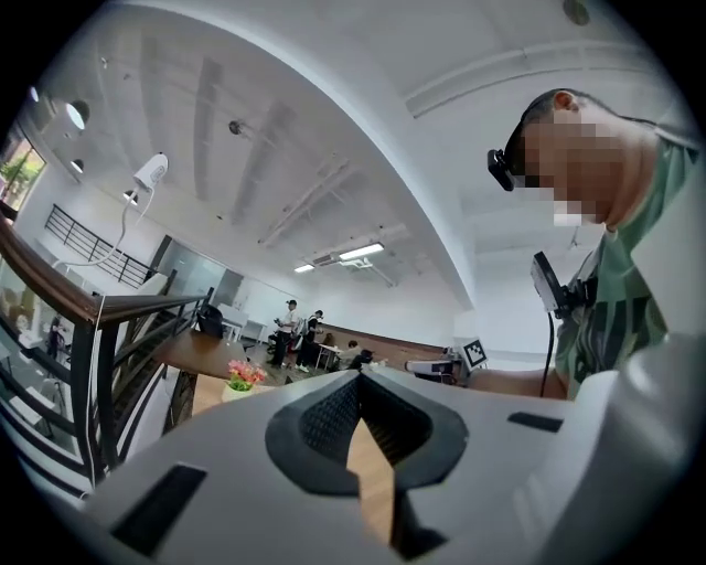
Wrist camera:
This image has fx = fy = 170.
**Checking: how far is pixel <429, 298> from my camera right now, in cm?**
347 centimeters

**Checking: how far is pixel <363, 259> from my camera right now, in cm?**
351 centimeters

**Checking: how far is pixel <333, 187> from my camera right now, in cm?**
255 centimeters

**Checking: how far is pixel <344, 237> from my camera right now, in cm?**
396 centimeters

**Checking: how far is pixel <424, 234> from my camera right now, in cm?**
133 centimeters

